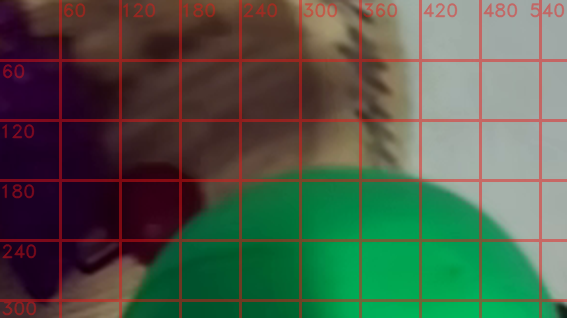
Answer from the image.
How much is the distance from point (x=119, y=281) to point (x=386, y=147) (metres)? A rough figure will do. around 0.15 metres
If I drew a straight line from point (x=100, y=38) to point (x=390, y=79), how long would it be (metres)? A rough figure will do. around 0.15 metres
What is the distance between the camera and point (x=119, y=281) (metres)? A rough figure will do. around 0.37 metres
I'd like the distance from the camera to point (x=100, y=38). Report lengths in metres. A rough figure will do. around 0.36 metres
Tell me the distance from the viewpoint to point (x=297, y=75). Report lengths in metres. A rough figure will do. around 0.38 metres
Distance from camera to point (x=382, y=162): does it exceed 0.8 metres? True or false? false
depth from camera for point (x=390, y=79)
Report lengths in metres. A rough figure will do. around 0.39 metres
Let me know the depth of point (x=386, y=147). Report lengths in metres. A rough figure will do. around 0.39 metres
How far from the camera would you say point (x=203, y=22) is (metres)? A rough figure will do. around 0.37 metres
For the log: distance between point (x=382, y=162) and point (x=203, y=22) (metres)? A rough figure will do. around 0.12 metres
